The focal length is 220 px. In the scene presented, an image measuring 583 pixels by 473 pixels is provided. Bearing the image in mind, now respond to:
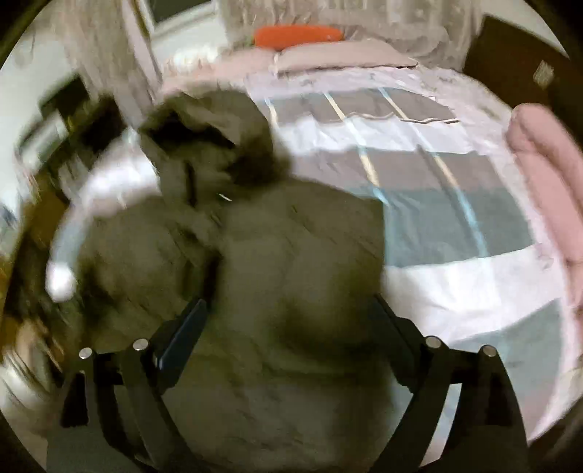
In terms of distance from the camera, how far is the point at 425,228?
0.34 m

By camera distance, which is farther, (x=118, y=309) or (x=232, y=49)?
(x=232, y=49)

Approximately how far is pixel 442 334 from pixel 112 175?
1.01m

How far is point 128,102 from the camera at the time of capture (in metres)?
1.05

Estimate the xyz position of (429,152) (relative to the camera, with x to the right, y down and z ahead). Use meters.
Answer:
(0.334, -0.202, 0.429)

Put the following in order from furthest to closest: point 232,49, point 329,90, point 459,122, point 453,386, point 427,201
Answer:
point 232,49, point 329,90, point 459,122, point 427,201, point 453,386

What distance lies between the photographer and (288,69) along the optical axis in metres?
0.77

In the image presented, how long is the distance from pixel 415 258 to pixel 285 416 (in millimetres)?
291

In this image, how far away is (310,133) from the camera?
51.7cm

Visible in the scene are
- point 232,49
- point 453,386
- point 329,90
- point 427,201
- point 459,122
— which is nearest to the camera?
point 453,386

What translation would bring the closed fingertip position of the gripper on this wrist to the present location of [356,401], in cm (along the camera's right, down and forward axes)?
(7.8, 15.3, 7.1)

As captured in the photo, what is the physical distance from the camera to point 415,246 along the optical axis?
0.32 m

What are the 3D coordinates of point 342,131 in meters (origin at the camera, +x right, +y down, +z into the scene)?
(0.135, -0.266, 0.507)

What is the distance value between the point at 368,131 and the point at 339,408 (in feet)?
1.86

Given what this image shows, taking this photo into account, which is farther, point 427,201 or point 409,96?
point 409,96

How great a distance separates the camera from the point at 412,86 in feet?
2.10

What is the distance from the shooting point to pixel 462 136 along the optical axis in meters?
0.45

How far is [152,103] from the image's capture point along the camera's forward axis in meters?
1.17

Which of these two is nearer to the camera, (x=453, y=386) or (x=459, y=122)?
(x=453, y=386)

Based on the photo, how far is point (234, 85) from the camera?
0.85 meters

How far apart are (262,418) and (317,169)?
432mm

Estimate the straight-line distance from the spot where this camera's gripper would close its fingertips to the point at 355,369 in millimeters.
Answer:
170

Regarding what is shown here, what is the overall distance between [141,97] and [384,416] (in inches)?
73.54

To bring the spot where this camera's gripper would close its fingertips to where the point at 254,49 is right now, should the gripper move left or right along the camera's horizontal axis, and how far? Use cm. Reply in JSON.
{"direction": "left", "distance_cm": 18.9}

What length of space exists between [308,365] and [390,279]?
0.17 metres

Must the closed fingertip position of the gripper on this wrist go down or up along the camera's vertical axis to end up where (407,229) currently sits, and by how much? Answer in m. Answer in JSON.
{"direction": "up", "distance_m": 0.050}

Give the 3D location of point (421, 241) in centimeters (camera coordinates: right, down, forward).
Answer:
(22.1, 0.6, 32.7)
